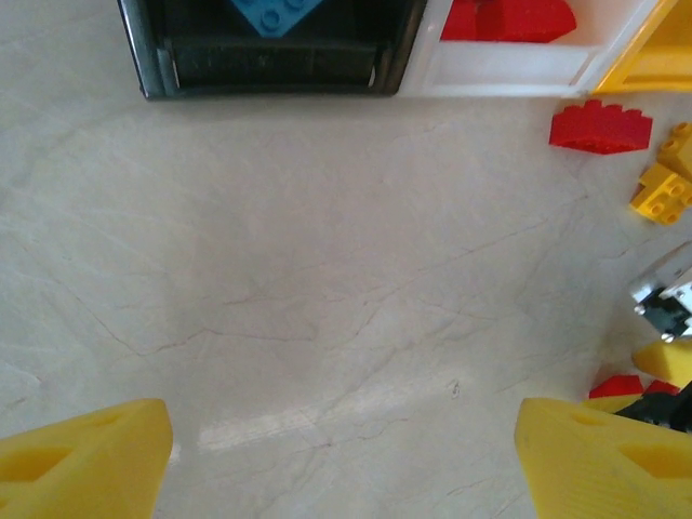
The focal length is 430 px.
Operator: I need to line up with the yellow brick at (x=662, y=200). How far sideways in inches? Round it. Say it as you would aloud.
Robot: Nine inches right.
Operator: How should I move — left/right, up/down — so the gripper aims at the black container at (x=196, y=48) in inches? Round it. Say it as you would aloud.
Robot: Two inches left, then three inches up.
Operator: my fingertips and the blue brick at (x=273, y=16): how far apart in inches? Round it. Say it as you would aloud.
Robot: Seven inches.
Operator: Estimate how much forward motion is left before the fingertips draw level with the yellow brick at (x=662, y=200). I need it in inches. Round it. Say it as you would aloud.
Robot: Eight inches.
